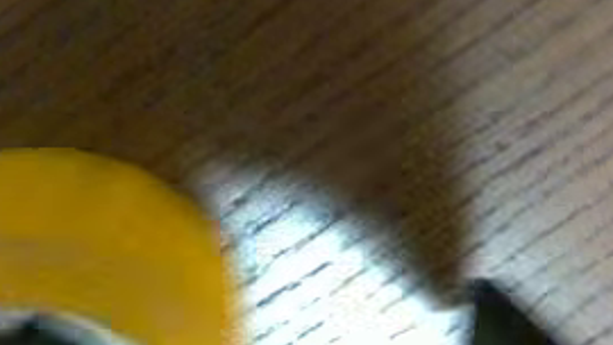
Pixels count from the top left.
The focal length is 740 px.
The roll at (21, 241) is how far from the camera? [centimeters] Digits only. 7.6
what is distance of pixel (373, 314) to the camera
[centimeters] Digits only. 10.6
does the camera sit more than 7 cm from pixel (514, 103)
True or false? true
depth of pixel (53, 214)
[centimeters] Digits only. 7.9
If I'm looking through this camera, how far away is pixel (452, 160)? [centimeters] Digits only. 9.6
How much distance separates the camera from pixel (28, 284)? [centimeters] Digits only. 7.6
